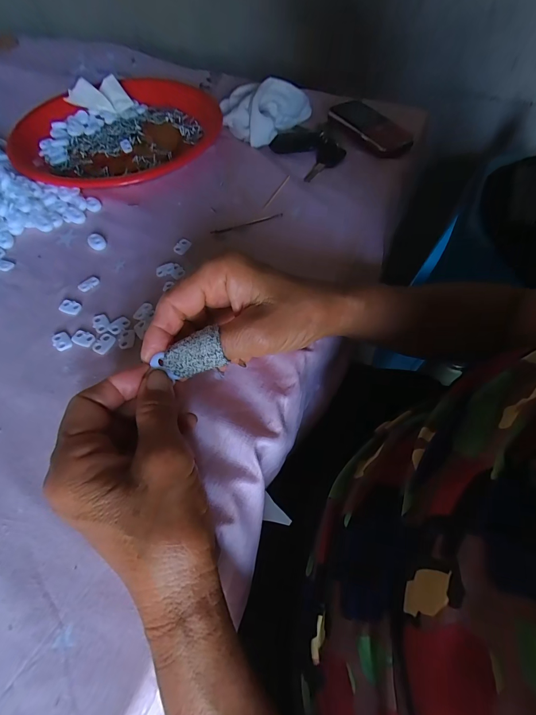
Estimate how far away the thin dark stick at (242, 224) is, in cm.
34.6
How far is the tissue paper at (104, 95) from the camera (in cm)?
44.5
